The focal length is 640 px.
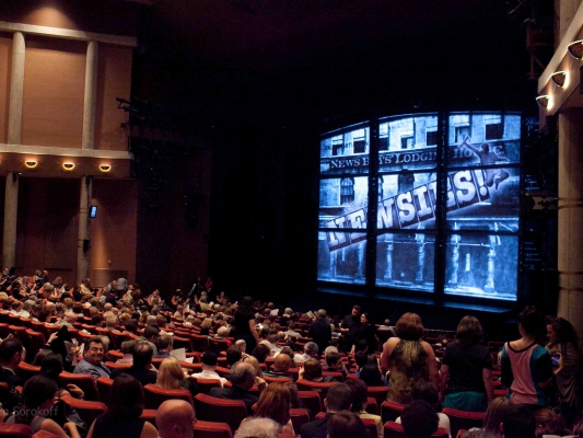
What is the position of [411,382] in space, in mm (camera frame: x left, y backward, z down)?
(-966, -5167, 1313)

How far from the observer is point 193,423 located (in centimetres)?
369

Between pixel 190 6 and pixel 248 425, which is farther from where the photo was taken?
pixel 190 6

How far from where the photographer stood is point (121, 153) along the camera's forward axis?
21280 mm

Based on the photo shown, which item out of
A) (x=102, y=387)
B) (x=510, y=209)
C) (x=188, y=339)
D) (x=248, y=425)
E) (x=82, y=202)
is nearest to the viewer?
(x=248, y=425)

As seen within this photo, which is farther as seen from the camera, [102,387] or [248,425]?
[102,387]

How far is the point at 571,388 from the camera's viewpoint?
5.20m

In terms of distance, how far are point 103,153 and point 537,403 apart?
60.8ft

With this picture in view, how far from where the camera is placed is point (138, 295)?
1505cm

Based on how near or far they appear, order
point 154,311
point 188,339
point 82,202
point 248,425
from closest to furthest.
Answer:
point 248,425 < point 188,339 < point 154,311 < point 82,202

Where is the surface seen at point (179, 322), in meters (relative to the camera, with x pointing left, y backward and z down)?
(2.17, -12.46, 2.01)

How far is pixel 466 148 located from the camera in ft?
62.5

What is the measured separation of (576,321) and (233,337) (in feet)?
17.0

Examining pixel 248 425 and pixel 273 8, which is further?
pixel 273 8

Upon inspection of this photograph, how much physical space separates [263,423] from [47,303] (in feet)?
23.4

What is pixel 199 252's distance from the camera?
24233 mm

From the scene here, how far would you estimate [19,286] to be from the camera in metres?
15.1

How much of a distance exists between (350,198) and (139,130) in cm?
752

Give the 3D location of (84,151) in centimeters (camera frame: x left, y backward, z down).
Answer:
(676, -2089, -220)

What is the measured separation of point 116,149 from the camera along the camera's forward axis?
21.4 m

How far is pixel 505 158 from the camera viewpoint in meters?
18.1

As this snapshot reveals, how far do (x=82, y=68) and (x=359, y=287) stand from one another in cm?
1181

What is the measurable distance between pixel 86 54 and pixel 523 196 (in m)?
15.1
